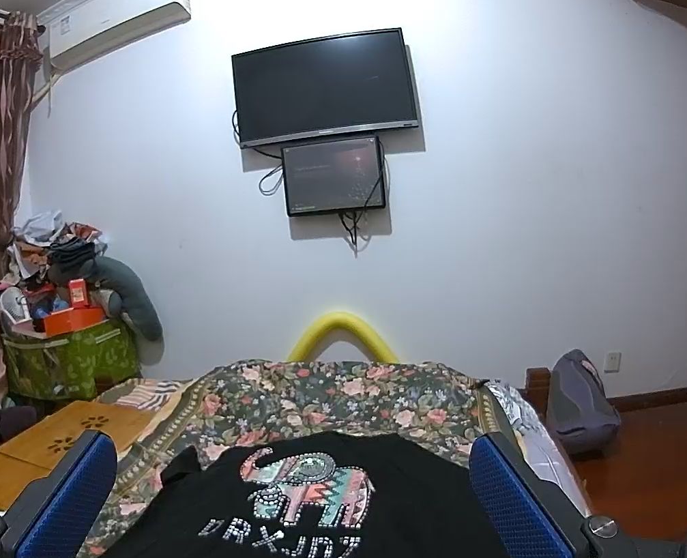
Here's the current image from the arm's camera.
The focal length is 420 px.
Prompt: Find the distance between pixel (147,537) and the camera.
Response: 0.38 metres

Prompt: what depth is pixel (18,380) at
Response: 1.50 metres

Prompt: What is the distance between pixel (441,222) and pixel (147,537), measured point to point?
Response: 1.52 metres

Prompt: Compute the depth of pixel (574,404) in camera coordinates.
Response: 1.38 metres

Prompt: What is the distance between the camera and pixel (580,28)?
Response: 1.45 metres

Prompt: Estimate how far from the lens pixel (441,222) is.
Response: 1.67 metres

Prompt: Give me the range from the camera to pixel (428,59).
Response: 1.58 metres

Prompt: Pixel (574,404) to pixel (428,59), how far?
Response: 1.47 metres

